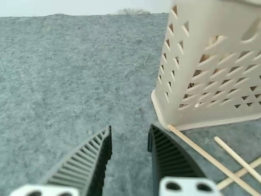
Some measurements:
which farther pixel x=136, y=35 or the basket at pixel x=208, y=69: pixel x=136, y=35
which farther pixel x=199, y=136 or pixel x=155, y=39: pixel x=155, y=39
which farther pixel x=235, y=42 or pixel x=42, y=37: pixel x=42, y=37
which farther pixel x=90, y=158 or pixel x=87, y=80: pixel x=87, y=80
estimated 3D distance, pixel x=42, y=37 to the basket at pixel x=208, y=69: 12.1 inches
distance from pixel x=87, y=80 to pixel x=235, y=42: 7.5 inches
